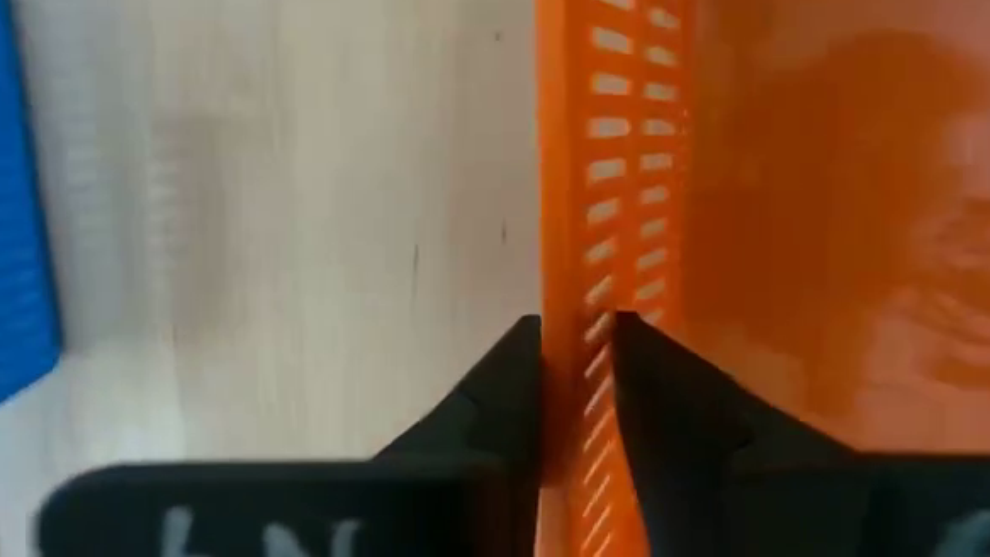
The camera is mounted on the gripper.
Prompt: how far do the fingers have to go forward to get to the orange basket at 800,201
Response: 19 millimetres

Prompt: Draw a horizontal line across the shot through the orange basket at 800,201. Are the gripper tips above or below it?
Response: below

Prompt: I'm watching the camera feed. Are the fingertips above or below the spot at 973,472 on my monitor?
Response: above

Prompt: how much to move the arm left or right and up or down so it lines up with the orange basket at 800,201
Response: right by 48 millimetres, up by 25 millimetres

